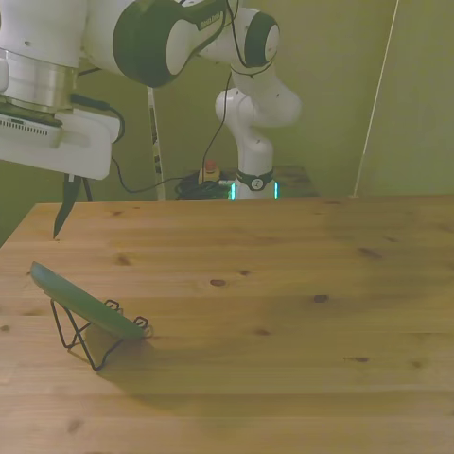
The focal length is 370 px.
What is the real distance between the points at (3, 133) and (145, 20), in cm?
21.0
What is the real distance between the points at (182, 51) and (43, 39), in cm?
15.3
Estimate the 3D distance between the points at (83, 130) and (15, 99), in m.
0.078
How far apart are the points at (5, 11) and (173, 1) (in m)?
0.178
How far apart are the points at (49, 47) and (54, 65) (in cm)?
1.7
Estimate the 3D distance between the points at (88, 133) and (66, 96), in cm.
4.8
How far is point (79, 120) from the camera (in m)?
0.439
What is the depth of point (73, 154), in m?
0.455
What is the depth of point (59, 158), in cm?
45.4
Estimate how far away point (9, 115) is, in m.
0.429
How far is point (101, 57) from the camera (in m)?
0.446
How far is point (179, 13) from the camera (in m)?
0.418
